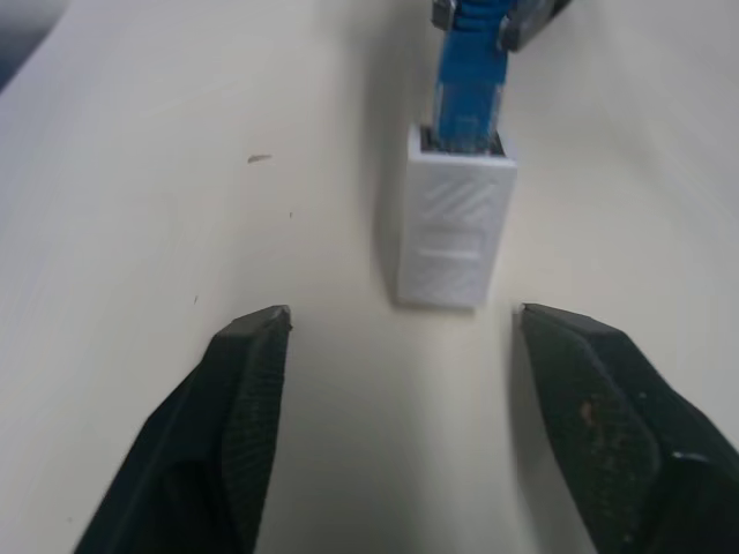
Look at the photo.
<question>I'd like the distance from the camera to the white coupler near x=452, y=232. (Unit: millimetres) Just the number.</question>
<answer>91</answer>
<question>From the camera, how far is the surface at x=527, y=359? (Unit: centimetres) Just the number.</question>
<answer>9.8</answer>
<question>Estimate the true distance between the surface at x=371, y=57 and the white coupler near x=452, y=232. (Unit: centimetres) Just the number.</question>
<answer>9.4</answer>
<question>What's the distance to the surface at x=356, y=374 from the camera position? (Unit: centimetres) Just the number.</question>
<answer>9.6</answer>
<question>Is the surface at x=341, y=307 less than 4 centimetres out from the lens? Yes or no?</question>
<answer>No.</answer>
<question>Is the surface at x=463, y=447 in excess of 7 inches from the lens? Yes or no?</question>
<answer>No.</answer>
